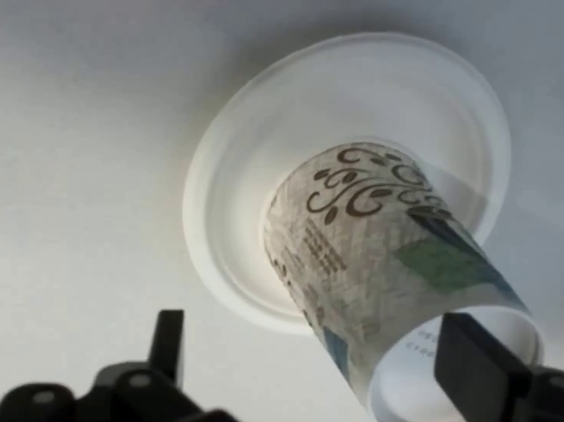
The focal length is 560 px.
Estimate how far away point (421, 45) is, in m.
0.232
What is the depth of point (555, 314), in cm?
33.7
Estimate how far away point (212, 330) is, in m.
0.310
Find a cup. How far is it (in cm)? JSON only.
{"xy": [387, 269], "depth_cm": 19.5}
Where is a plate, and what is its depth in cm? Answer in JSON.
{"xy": [372, 100], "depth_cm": 24.3}
